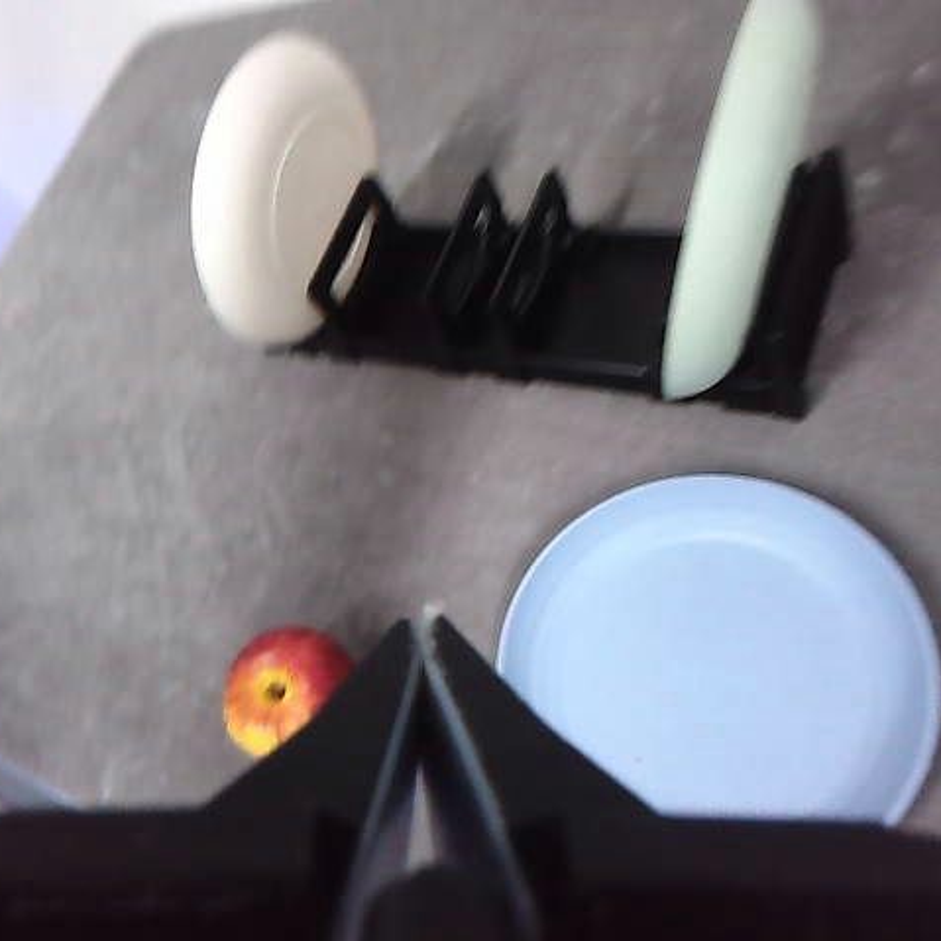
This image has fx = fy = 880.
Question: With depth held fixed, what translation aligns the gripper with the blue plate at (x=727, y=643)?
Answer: right by 15.0 cm and down by 16.8 cm

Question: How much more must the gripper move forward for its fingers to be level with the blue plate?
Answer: 26.3 cm

